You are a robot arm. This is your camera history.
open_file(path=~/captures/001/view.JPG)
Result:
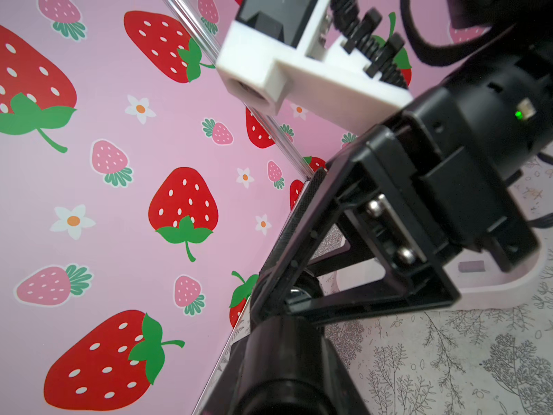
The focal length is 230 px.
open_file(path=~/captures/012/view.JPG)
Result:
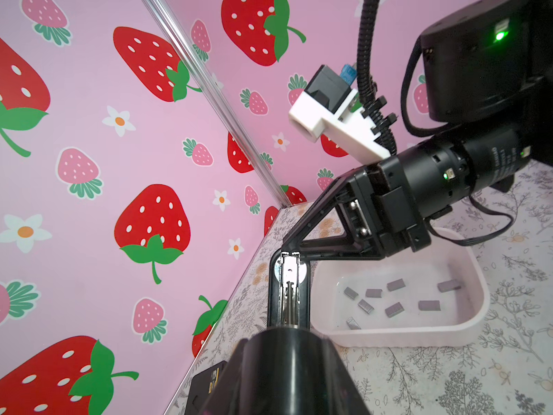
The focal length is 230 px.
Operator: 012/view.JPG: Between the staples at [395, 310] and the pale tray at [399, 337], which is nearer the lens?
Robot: The pale tray.
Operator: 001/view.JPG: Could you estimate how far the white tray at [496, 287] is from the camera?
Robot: 22.4 cm.
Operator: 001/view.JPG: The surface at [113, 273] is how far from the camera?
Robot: 49.2 cm.
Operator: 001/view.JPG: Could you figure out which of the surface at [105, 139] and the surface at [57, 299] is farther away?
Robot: The surface at [105, 139].
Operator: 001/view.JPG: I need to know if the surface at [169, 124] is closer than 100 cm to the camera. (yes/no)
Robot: Yes.
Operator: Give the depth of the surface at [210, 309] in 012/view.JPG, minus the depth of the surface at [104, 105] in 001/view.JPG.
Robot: 10.4 cm.
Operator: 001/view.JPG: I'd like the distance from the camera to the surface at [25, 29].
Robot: 48.1 cm.
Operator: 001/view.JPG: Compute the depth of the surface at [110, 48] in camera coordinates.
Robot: 56.6 cm.
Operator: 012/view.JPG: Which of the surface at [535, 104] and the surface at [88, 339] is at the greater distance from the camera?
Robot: The surface at [88, 339].
